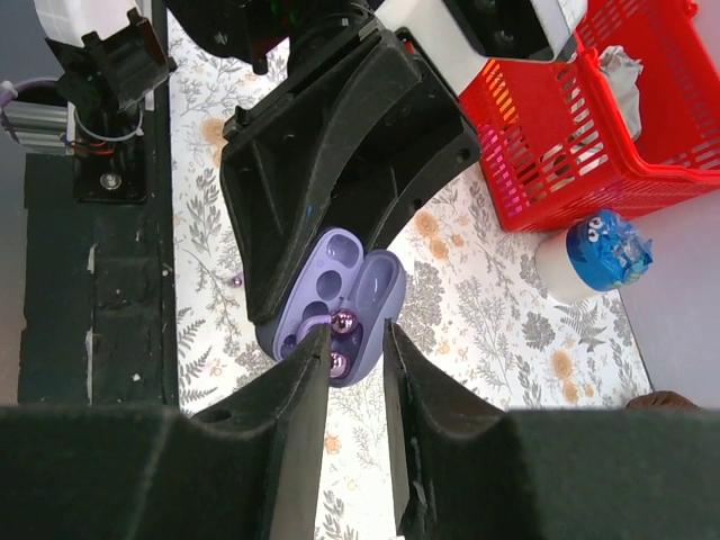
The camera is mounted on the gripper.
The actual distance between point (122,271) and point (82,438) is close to 48.0 centimeters.
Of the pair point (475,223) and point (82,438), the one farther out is point (475,223).
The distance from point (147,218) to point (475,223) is 45.1 centimeters.
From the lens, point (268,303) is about 17.9 centimeters away.
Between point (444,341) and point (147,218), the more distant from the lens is point (444,341).
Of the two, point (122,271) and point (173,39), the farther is point (173,39).
